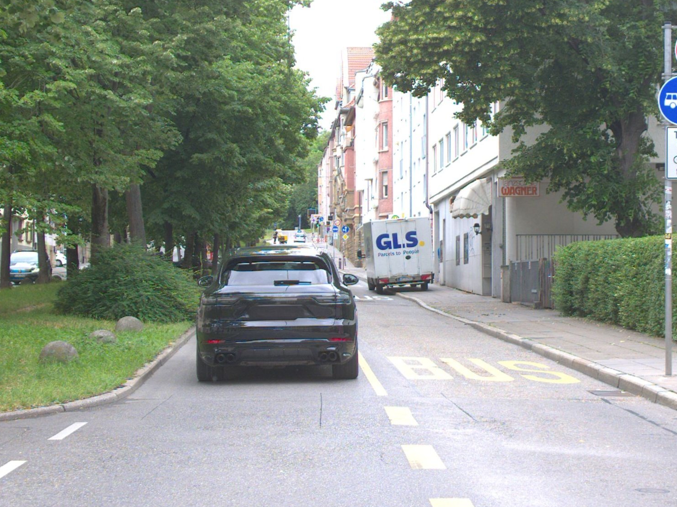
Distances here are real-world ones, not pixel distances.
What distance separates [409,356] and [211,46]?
8.70 m

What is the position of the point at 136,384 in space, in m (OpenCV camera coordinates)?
(-2.35, 1.52, 18.21)

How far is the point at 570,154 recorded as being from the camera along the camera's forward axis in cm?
3988

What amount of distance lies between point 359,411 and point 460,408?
1206mm

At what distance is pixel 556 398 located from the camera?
1788 centimetres

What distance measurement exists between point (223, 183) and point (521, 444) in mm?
32923

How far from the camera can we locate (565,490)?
10276mm

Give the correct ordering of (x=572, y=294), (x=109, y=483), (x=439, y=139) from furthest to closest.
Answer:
(x=439, y=139) → (x=572, y=294) → (x=109, y=483)

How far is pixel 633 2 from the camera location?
41958mm

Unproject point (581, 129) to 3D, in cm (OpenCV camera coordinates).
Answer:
(625, -319, 4007)

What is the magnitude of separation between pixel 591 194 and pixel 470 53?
5533 mm

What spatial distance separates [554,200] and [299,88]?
8890 mm

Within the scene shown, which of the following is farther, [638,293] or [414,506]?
[638,293]

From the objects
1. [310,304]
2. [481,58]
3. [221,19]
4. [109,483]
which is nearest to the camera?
[109,483]

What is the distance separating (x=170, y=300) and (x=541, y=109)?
13.0 m

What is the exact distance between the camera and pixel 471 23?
36692mm

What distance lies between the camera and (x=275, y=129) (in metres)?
47.7

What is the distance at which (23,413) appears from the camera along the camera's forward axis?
15.1 m

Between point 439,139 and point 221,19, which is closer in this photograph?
point 221,19

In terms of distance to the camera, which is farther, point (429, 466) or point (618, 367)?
point (618, 367)

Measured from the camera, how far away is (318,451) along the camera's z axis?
12.3 meters

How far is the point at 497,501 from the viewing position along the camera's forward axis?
9.63 metres

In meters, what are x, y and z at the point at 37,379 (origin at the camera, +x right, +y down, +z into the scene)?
(-3.39, 1.41, 17.63)
